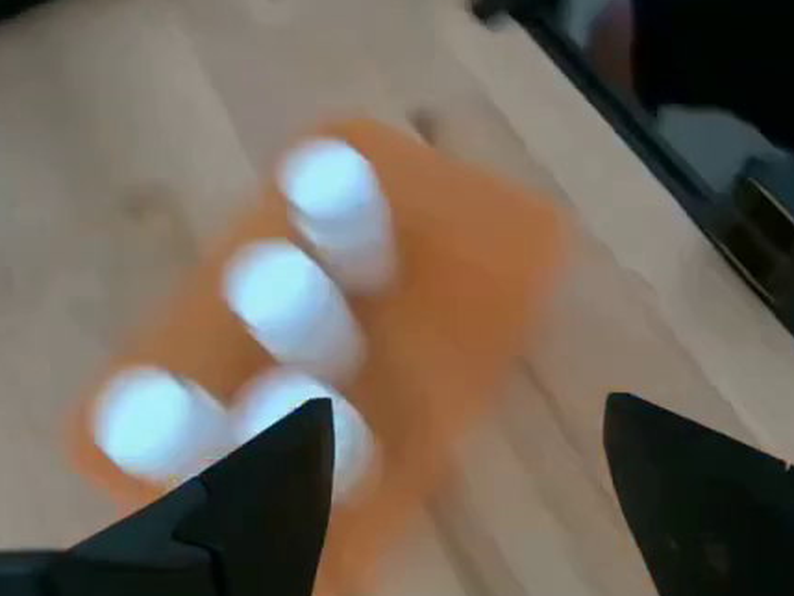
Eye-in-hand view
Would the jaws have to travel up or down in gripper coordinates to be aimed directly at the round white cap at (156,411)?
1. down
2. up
1.
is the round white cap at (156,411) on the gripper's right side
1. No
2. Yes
1.
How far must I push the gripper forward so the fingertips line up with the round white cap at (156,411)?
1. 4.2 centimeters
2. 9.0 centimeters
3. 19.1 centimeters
2.
